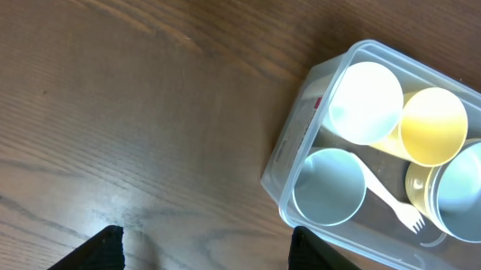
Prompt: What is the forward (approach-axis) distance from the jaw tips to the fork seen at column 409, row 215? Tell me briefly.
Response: That'd be 0.231m.

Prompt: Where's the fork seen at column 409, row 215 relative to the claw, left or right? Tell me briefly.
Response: Right.

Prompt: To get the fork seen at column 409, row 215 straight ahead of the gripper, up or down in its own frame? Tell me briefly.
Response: It's down in the gripper's frame.

